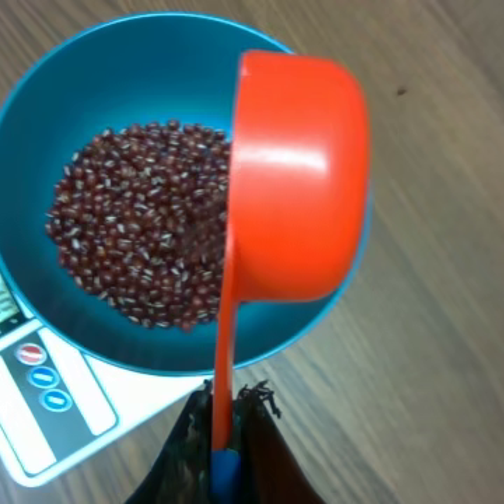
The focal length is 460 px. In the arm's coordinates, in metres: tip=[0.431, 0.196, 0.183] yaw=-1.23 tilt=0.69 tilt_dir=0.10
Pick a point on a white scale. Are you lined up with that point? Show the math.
White scale: at (59, 401)
Spot straight below the gripper: (180, 381)
Error right in the picture: about -0.064 m
Error up in the picture: about -0.010 m
Picture right, in the arm's axes = (cos(yaw), sin(yaw)) = (cos(-1.23), sin(-1.23)) = (0.334, -0.942)
Picture up, in the arm's axes = (-sin(yaw), cos(yaw)) = (0.942, 0.334)
Move = error right * picture right + error up * picture up = -0.064 * (0.334, -0.942) + (-0.010) * (0.942, 0.334) = (-0.031, 0.057) m
Goal = tip + move = (0.431, 0.196) + (-0.031, 0.057) = (0.400, 0.253) m
Length of the move = sqrt((-0.031)^2 + 0.057^2) = 0.065 m
Lined up (within 0.02 m)? 0.065 >= 0.02, so no
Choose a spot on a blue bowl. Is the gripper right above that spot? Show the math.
Blue bowl: at (146, 69)
Spot straight below the gripper: (180, 381)
Error right in the picture: about -0.028 m
Error up in the picture: about 0.158 m
Picture right, in the arm's axes = (cos(yaw), sin(yaw)) = (cos(-1.23), sin(-1.23)) = (0.334, -0.942)
Picture up, in the arm's axes = (-sin(yaw), cos(yaw)) = (0.942, 0.334)
Move = error right * picture right + error up * picture up = -0.028 * (0.334, -0.942) + 0.158 * (0.942, 0.334) = (0.139, 0.079) m
Goal = tip + move = (0.431, 0.196) + (0.139, 0.079) = (0.570, 0.275) m
Length of the move = sqrt(0.139^2 + 0.079^2) = 0.160 m
Lined up (within 0.02 m)? 0.160 >= 0.02, so no
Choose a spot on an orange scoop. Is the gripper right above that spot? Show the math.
Orange scoop: at (298, 172)
Spot straight below the gripper: (180, 381)
Error right in the picture: about 0.010 m
Error up in the picture: about 0.049 m
Picture right, in the arm's axes = (cos(yaw), sin(yaw)) = (cos(-1.23), sin(-1.23)) = (0.334, -0.942)
Picture up, in the arm's axes = (-sin(yaw), cos(yaw)) = (0.942, 0.334)
Move = error right * picture right + error up * picture up = 0.010 * (0.334, -0.942) + 0.049 * (0.942, 0.334) = (0.049, 0.007) m
Goal = tip + move = (0.431, 0.196) + (0.049, 0.007) = (0.480, 0.203) m
Length of the move = sqrt(0.049^2 + 0.007^2) = 0.049 m
Lined up (within 0.02 m)? 0.049 >= 0.02, so no
